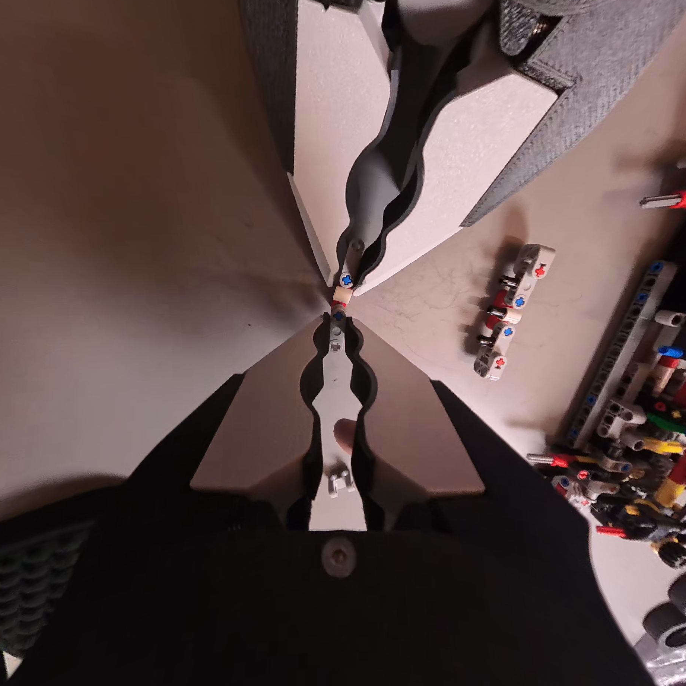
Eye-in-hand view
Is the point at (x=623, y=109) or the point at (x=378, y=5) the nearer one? Of the point at (x=378, y=5) and the point at (x=623, y=109), the one nearer the lens is the point at (x=378, y=5).
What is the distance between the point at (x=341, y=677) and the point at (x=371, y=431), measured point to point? The real-world distance between the point at (x=341, y=677) and the point at (x=371, y=431) is approximately 44 millimeters.
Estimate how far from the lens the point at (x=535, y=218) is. The camera sees the point at (x=535, y=218) at a depth of 156 millimeters.
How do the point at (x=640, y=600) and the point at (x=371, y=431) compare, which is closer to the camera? The nearer to the camera, of the point at (x=640, y=600) and the point at (x=371, y=431), is the point at (x=371, y=431).
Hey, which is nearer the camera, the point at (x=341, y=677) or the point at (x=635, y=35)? Of the point at (x=341, y=677) and the point at (x=635, y=35), the camera is closer to the point at (x=341, y=677).
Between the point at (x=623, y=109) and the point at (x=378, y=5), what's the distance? Straight-line distance, the point at (x=623, y=109) to the point at (x=378, y=5): 141 millimeters.
